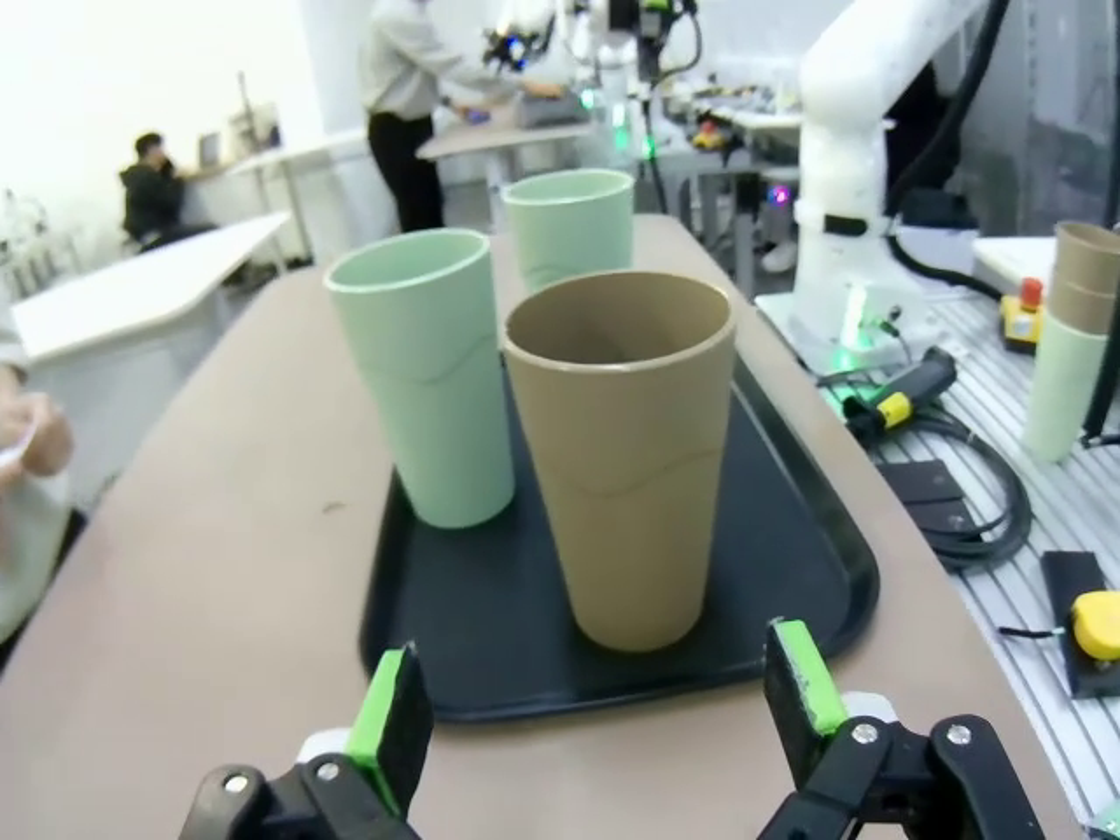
[request] Distance of the green cup seen at column 429, row 375 from the lens?
[reply] 0.312 metres
[request] Distance of the brown cup seen at column 622, row 475 from the lens?
[reply] 0.218 metres
[request] is the brown cup seen at column 622, row 475 thinner than 0.1 metres across
[reply] yes
